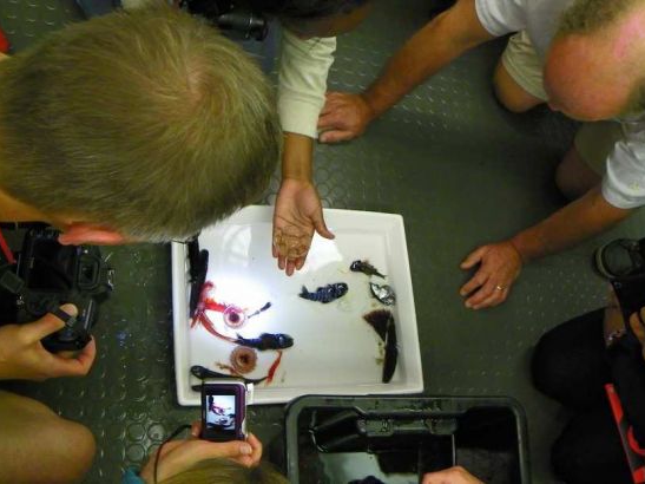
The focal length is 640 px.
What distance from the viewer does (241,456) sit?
873mm

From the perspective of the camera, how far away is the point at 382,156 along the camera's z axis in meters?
1.51

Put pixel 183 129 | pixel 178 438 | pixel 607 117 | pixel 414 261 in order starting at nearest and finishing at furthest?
pixel 183 129
pixel 607 117
pixel 178 438
pixel 414 261

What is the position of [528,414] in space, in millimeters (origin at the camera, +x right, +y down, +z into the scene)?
(462, 387, 1432)

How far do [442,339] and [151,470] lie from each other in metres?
0.74

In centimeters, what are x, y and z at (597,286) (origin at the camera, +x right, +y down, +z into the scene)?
(68, 11, 158)

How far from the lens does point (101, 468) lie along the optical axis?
1155 millimetres

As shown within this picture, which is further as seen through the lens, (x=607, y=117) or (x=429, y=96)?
(x=429, y=96)

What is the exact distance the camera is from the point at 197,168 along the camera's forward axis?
621 millimetres

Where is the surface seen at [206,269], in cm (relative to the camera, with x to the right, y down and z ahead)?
(-22, 5, 123)

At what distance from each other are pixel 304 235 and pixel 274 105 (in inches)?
21.5

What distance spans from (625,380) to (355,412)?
501 mm

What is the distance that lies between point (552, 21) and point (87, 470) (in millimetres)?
1127

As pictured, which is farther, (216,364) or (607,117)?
(216,364)

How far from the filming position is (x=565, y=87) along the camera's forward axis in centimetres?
96

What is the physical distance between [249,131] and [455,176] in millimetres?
1013

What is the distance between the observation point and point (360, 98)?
1456 mm

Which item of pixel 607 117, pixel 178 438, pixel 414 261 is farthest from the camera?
pixel 414 261

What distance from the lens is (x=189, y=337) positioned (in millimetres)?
1188

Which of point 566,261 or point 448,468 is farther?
point 566,261

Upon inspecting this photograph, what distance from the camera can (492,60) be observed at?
1670 mm

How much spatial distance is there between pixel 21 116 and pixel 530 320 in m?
1.22

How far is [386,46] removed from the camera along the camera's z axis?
159 centimetres
